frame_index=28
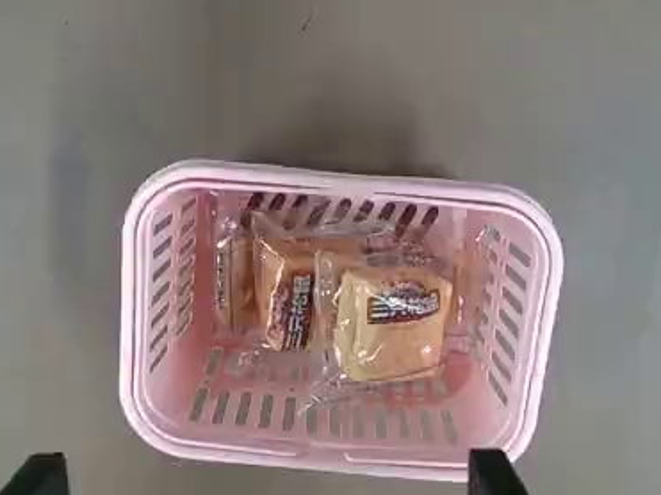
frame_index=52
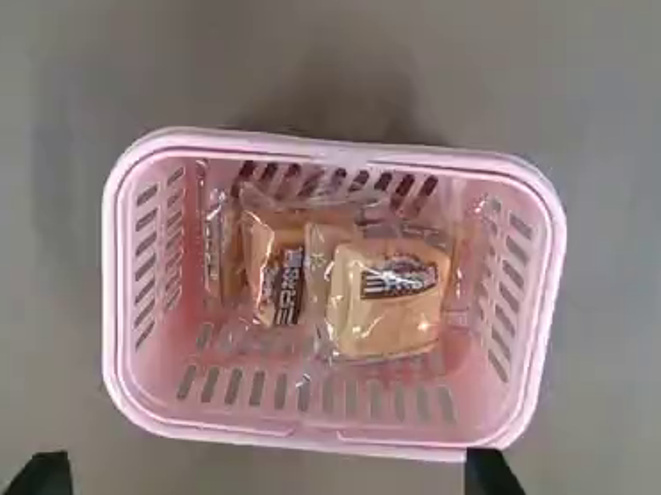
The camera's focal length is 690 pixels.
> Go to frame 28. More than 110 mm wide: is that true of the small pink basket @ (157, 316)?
Yes.
